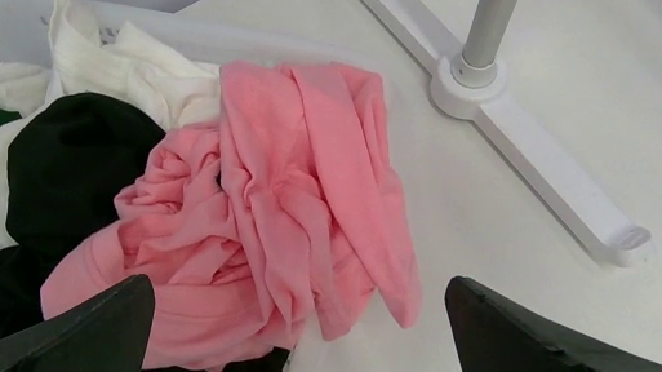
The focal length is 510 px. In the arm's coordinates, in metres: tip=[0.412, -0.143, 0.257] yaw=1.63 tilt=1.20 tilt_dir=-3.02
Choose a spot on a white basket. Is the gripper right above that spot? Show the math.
White basket: at (5, 29)
Spot straight below the gripper: (341, 338)
Error right in the image ≈ -0.271 m
Error up in the image ≈ 0.248 m
Image right, in the arm's axes = (cos(yaw), sin(yaw)) = (cos(1.63), sin(1.63)) = (-0.059, 0.998)
Image up, in the arm's axes = (-sin(yaw), cos(yaw)) = (-0.998, -0.059)
Move = error right * image right + error up * image up = -0.271 * (-0.059, 0.998) + 0.248 * (-0.998, -0.059) = (-0.232, -0.285) m
Goal = tip + move = (0.412, -0.143) + (-0.232, -0.285) = (0.180, -0.428) m
Length of the move = sqrt((-0.232)^2 + (-0.285)^2) = 0.367 m
Lined up (within 0.02 m)? 0.367 >= 0.02, so no
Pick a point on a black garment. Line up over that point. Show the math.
Black garment: at (85, 147)
Spot straight below the gripper: (341, 338)
Error right in the image ≈ -0.145 m
Error up in the image ≈ 0.106 m
Image right, in the arm's axes = (cos(yaw), sin(yaw)) = (cos(1.63), sin(1.63)) = (-0.059, 0.998)
Image up, in the arm's axes = (-sin(yaw), cos(yaw)) = (-0.998, -0.059)
Move = error right * image right + error up * image up = -0.145 * (-0.059, 0.998) + 0.106 * (-0.998, -0.059) = (-0.097, -0.151) m
Goal = tip + move = (0.412, -0.143) + (-0.097, -0.151) = (0.315, -0.294) m
Length of the move = sqrt((-0.097)^2 + (-0.151)^2) = 0.179 m
Lined up already (within 0.02 m)? 0.179 >= 0.02, so no
